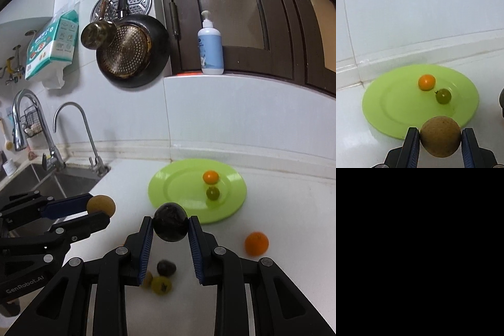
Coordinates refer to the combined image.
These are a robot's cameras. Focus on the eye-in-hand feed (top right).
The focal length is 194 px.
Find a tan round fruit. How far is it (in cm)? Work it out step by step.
Location: (440, 137)
Edge pixels: (440, 115), (440, 157)
Apparent size = 157 - 115 = 42 px
Real size ~ 2.7 cm
Depth = focal length * real size / apparent size = 194 * 2.7 / 42 = 12.5 cm
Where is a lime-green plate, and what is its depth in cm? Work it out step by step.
Location: (392, 103)
Edge pixels: (361, 109), (477, 90)
Apparent size = sqrt((477 - 361)**2 + (109 - 90)**2) = 118 px
Real size ~ 21.8 cm
Depth = focal length * real size / apparent size = 194 * 21.8 / 118 = 35.8 cm
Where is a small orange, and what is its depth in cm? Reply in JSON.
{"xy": [427, 81], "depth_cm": 37.9}
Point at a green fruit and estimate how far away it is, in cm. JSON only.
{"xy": [443, 96], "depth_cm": 34.8}
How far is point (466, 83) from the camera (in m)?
0.390
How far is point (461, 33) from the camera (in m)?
0.496
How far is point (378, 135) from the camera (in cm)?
29.9
